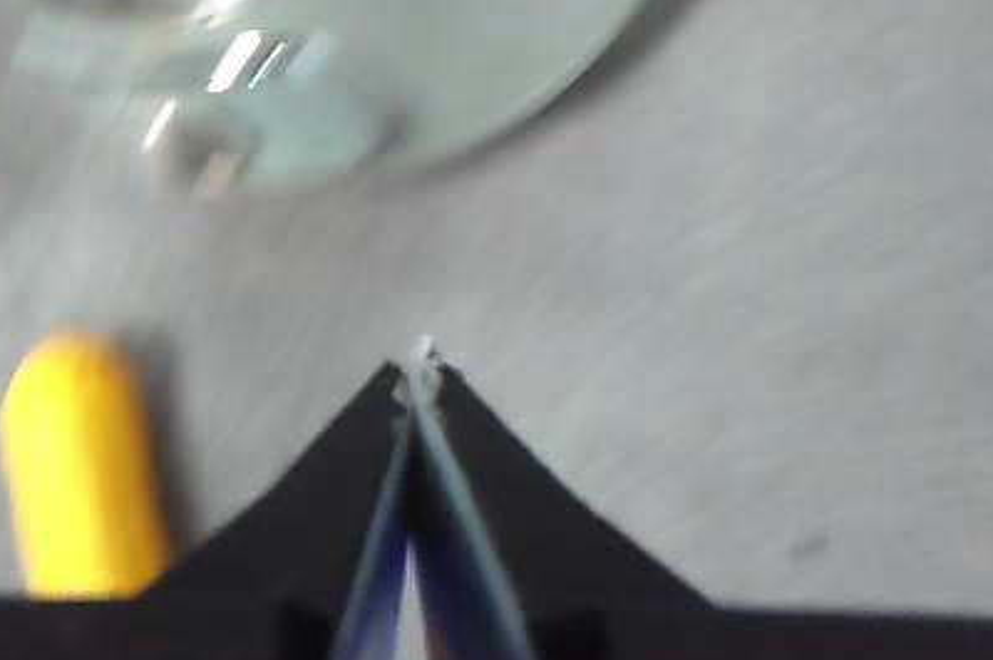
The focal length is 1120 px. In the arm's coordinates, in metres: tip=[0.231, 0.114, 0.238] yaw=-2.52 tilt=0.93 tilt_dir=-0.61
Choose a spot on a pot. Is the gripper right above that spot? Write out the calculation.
Pot: at (433, 1)
Going straight down, the gripper lands at: (756, 634)
Offset right in the picture ~ -0.052 m
Offset up in the picture ~ 0.154 m
Picture right, in the arm's axes = (cos(yaw), sin(yaw)) = (cos(-2.52), sin(-2.52)) = (-0.813, -0.582)
Picture up, in the arm's axes = (-sin(yaw), cos(yaw)) = (0.582, -0.813)
Move = offset right * picture right + offset up * picture up = -0.052 * (-0.813, -0.582) + 0.154 * (0.582, -0.813) = (0.132, -0.095) m
Target = tip + move = (0.231, 0.114) + (0.132, -0.095) = (0.363, 0.019) m
Length of the move = sqrt(0.132**2 + (-0.095)**2) = 0.163 m
Lined up (within 0.02 m)? 0.163 >= 0.02, so no
